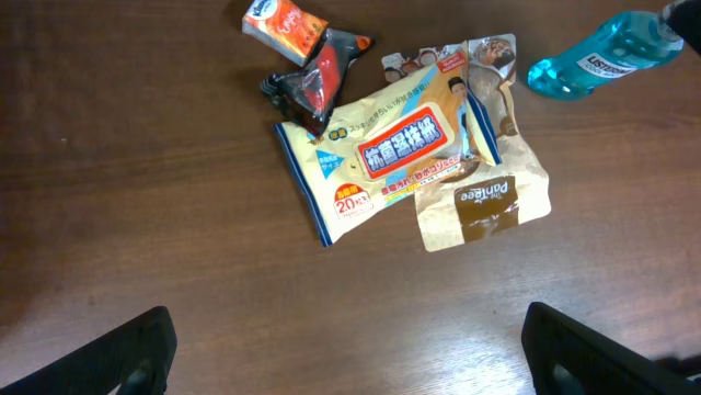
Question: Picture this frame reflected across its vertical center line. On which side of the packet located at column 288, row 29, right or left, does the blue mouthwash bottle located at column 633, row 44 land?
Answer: Left

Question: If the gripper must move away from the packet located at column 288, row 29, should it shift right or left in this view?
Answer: Right

